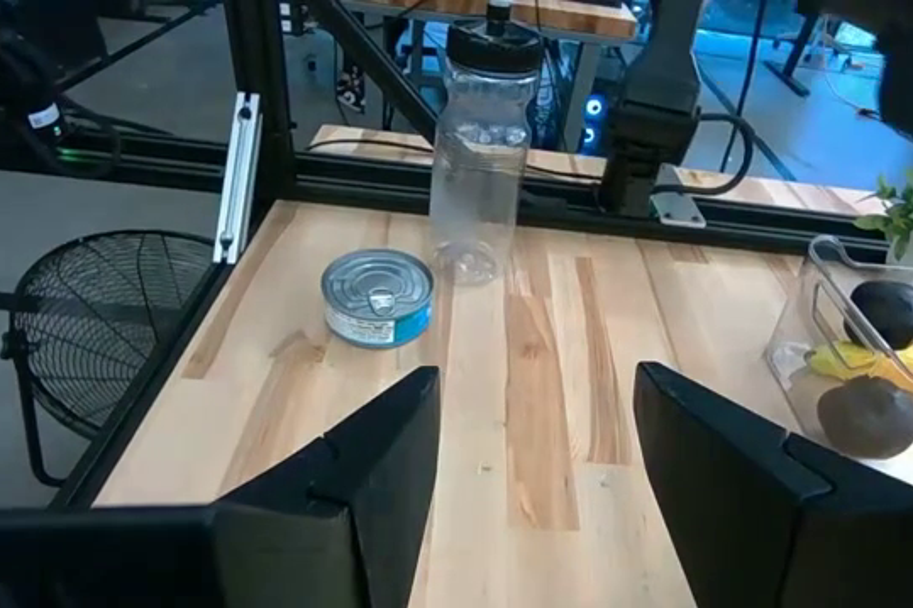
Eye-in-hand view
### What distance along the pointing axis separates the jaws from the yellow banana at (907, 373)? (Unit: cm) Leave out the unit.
20.3

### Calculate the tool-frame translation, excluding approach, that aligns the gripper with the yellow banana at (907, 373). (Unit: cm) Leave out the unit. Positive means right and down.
(+24.1, +10.4)

